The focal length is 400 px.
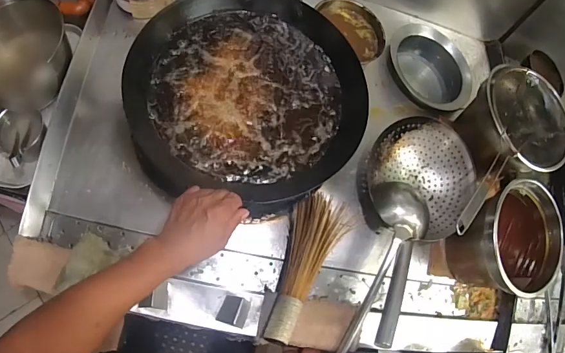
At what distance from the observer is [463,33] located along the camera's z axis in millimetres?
1043

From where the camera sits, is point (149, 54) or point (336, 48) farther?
point (336, 48)

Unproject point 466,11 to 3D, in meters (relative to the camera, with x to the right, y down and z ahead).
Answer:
(0.568, -0.470, 1.013)

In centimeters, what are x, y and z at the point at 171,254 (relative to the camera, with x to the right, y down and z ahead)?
(-13.5, 9.6, 46.9)

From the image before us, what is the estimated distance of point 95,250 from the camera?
0.647m

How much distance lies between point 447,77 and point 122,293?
0.952 meters

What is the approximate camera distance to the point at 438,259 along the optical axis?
2.799 feet

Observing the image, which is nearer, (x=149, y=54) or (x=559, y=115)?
(x=149, y=54)

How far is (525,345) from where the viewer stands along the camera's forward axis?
2.717ft

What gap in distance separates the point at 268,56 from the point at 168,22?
206 millimetres

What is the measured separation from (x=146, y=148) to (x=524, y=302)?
3.231 ft

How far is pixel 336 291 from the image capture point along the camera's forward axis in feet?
2.609

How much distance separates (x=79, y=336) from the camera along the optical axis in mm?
360

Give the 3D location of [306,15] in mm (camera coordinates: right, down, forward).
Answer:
(60, -323, 763)

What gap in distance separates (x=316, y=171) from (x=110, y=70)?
1.698 feet

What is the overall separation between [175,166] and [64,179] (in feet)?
0.934

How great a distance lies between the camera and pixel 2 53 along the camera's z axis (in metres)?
0.748

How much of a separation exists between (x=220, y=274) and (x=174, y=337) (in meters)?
0.721

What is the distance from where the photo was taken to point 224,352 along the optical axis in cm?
134.5

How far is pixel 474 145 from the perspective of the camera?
788mm
